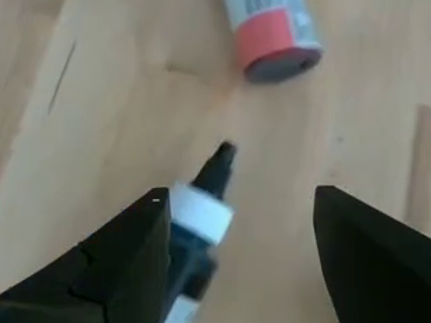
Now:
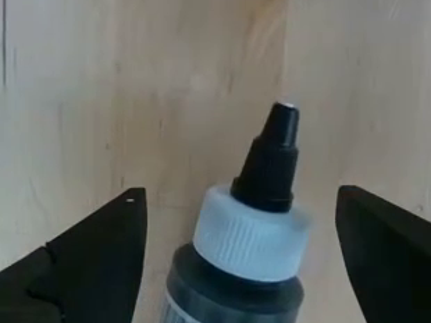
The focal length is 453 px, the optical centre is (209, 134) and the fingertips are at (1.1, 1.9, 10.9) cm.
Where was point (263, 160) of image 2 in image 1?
[212, 169]
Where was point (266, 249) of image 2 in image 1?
[209, 214]
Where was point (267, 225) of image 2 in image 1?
[211, 203]
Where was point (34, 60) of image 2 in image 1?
[73, 102]
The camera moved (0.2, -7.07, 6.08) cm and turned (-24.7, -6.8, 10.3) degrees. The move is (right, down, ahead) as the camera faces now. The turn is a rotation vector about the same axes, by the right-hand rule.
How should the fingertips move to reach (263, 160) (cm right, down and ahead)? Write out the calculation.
Same point in image 1: (212, 169)
Lens distortion: small
With the camera's turn undone = (212, 169) rotated by (24.7, 6.8, -10.3) degrees = (257, -40)
Parallax in y = -40 − 160 = -200 px
Pixels from centre = -40 − 134 = -174 px
Depth = (focal length × move down − pixels from centre × move ahead) ÷ parallax = (453 × (-7.07) − (-174) × 6.08) ÷ (-200) = (-3202.71 − (-1057.92)) ÷ (-200) = -2144.79 ÷ (-200) = 10.7 cm
Right of the camera = (x − centre x) × depth ÷ focal length = (263 − 209) × 10.7 ÷ 453 = 1.3 cm
Down from the camera = (y − centre y) × depth ÷ focal length = (160 − 134) × 10.7 ÷ 453 = 0.6 cm
Offset = (right, down, depth) − fingertips = (1.3, 0.6, 10.7) − (1.1, 1.9, 10.9) = (0.2, -1.3, -0.2) cm
If I closed now, would that point be between the fingertips? maybe
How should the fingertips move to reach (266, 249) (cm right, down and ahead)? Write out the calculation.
Same point in image 1: (209, 214)
Lens distortion: small
With the camera's turn undone = (209, 214) rotated by (24.7, 6.8, -10.3) degrees = (261, 10)
Parallax in y = 10 − 249 = -239 px
Pixels from centre = 10 − 134 = -124 px
Depth = (focal length × move down − pixels from centre × move ahead) ÷ parallax = (453 × (-7.07) − (-124) × 6.08) ÷ (-239) = (-3202.71 − (-753.92)) ÷ (-239) = -2448.79 ÷ (-239) = 10.2 cm
Right of the camera = (x − centre x) × depth ÷ focal length = (266 − 209) × 10.2 ÷ 453 = 1.3 cm
Down from the camera = (y − centre y) × depth ÷ focal length = (249 − 134) × 10.2 ÷ 453 = 2.6 cm
Offset = (right, down, depth) − fingertips = (1.3, 2.6, 10.2) − (1.1, 1.9, 10.9) = (0.2, 0.7, -0.7) cm
If I closed now, would that point be between the fingertips? yes
